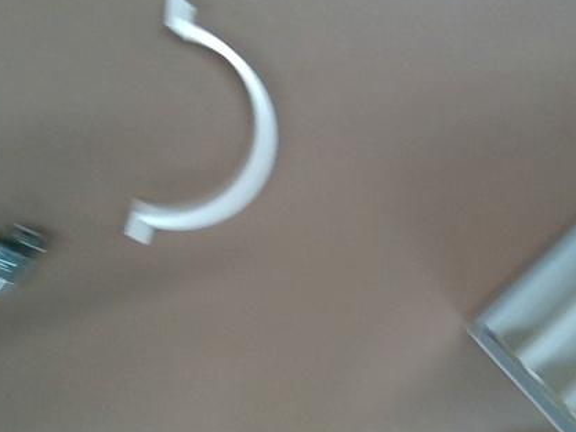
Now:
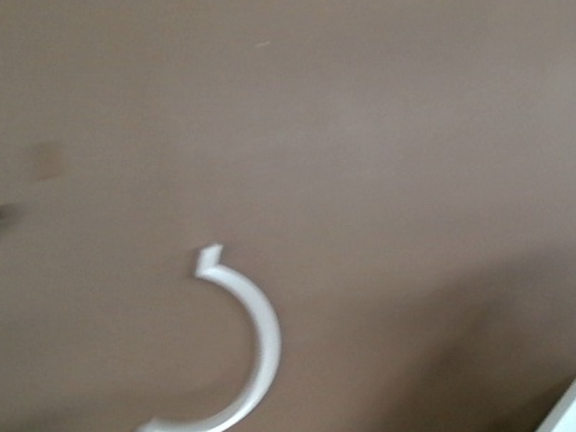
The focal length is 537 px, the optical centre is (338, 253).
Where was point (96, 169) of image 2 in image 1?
out of view
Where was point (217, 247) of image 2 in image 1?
[191, 2]
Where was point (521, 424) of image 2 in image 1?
[564, 214]
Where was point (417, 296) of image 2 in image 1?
[446, 62]
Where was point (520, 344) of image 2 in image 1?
[572, 123]
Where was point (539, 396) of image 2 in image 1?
out of view
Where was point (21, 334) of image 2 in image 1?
out of view
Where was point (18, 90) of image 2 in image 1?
out of view
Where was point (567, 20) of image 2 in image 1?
out of view
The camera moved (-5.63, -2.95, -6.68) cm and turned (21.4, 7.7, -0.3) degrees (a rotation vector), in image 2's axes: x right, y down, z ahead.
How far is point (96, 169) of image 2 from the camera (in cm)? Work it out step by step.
Same point in image 1: out of view, so can't triangulate
Estimated depth ≈ 45.7 cm
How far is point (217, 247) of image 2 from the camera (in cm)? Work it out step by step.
Same point in image 1: (191, 2)
Lens distortion: small
Corrected for the turn = (191, 2) rotated by (-21.4, -7.7, 0.3) degrees = (128, 212)
Parallax in x = 128 − 217 = -89 px
Pixels from centre = 128 − 338 = -210 px
Depth = (focal length × move right − pixels from centre × move ahead) ÷ parallax = (537 × (-5.63) − (-210) × (-6.68)) ÷ (-89) = (-3023.31 − 1402.8) ÷ (-89) = -4426.11 ÷ (-89) = 49.7 cm
